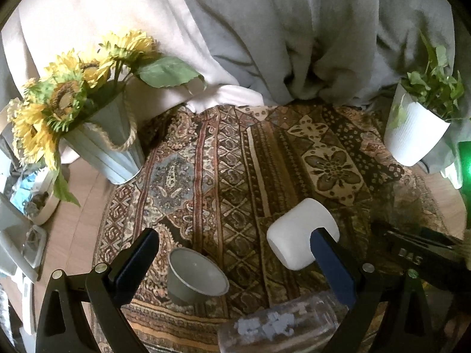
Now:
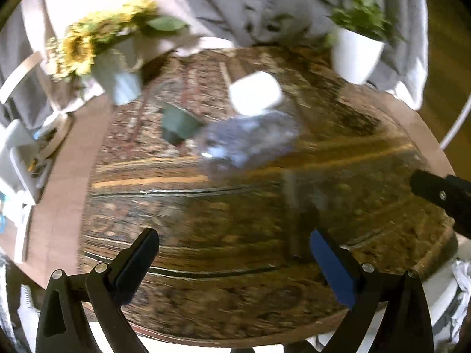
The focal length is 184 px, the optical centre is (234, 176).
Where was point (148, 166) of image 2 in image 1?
[157, 316]
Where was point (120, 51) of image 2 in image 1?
[99, 126]
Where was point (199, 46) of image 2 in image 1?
[218, 99]
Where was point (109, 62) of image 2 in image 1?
[87, 139]
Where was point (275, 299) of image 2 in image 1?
out of view
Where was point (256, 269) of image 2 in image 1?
out of view
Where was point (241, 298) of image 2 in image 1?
out of view
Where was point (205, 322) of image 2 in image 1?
out of view
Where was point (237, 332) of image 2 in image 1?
out of view
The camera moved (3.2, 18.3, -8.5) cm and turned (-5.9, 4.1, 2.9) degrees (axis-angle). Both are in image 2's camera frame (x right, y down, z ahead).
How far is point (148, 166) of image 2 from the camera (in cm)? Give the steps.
Match in image 1: (157, 316)
Lens distortion: too large to triangulate
Depth ≈ 26.7 cm
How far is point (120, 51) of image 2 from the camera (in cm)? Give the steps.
Match in image 1: (99, 126)
Lens distortion: too large to triangulate
Depth ≈ 26.7 cm
